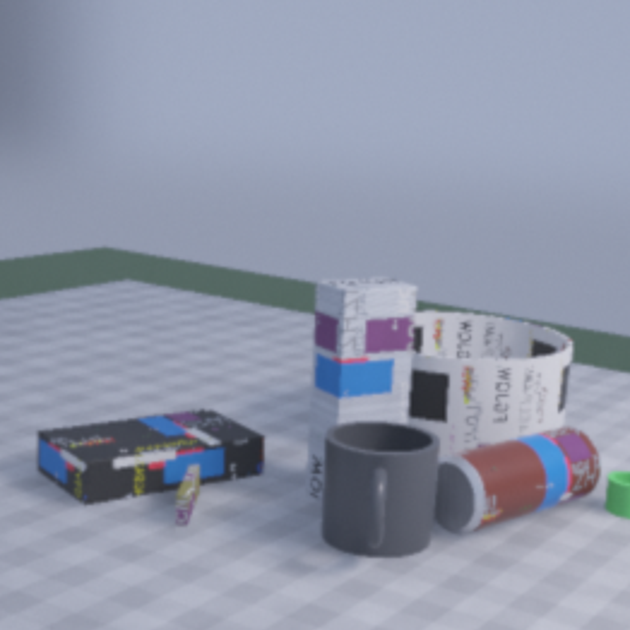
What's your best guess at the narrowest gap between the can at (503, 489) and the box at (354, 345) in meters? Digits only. 0.041
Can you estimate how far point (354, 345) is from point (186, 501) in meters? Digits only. 0.152
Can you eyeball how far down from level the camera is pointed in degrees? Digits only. 11
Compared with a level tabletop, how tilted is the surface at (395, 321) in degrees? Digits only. 90
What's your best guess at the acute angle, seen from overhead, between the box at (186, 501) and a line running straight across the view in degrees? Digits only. 88
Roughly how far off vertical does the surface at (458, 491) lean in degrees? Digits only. 1
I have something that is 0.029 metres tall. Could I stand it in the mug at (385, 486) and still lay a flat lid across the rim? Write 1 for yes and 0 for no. 1
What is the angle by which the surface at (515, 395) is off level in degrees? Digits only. 89
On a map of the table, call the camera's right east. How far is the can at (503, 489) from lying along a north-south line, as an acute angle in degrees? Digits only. 49
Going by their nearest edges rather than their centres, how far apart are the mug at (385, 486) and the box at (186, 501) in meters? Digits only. 0.086
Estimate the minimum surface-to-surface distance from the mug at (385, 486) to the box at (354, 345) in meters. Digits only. 0.019
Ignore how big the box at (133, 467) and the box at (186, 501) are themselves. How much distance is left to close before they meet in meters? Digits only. 0.011
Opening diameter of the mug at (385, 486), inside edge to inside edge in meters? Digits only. 0.064
